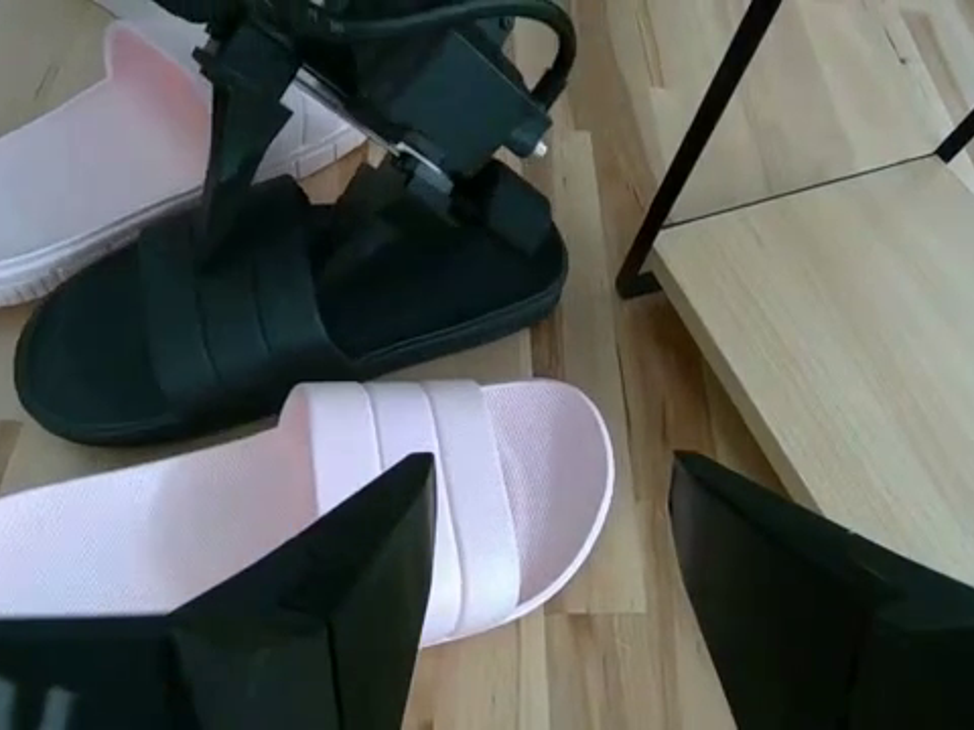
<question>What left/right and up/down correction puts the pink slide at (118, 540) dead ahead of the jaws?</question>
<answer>left 14.9 centimeters, down 8.6 centimeters</answer>
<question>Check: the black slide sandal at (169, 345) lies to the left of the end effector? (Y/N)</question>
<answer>Y</answer>
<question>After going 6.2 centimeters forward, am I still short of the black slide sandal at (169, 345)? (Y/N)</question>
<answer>Y</answer>
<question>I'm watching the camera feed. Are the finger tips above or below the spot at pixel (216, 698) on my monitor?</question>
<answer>above</answer>
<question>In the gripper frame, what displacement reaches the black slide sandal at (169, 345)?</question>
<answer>left 13.9 centimeters, down 2.6 centimeters, forward 14.5 centimeters</answer>
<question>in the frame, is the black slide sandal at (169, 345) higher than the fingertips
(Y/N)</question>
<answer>Y</answer>
